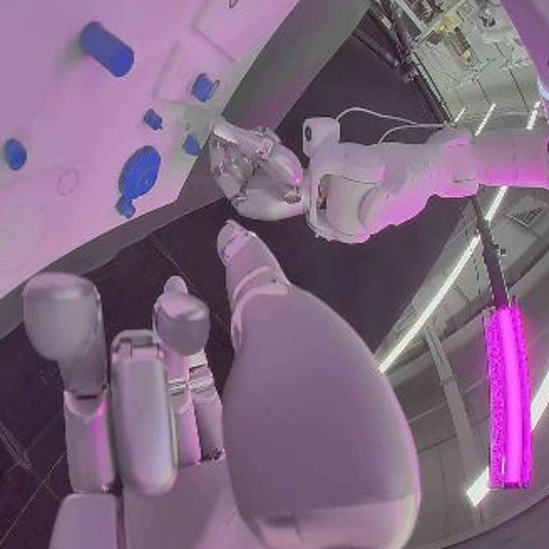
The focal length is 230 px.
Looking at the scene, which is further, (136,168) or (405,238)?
(405,238)

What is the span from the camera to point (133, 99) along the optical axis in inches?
6.60

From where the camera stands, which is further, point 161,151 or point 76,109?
point 161,151

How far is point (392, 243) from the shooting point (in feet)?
3.868

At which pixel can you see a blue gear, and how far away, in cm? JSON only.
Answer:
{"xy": [139, 174], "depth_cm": 23.4}

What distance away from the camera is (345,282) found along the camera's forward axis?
46.42 inches

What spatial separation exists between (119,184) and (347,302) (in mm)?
1144

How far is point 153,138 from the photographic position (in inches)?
9.27

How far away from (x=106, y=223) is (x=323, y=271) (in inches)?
40.48

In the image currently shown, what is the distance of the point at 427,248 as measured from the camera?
1214mm

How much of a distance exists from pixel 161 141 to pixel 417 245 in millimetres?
1357

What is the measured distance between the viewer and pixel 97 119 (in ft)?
0.470

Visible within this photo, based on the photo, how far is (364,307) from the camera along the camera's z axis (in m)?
1.208

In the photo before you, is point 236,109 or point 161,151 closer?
point 161,151

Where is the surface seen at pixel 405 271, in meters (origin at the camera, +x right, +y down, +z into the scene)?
(0.762, -0.035, 1.214)

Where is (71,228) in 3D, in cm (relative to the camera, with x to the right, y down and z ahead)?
(-22.0, -5.2, 18.4)

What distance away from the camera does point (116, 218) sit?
0.263 meters

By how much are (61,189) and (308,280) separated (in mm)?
1076
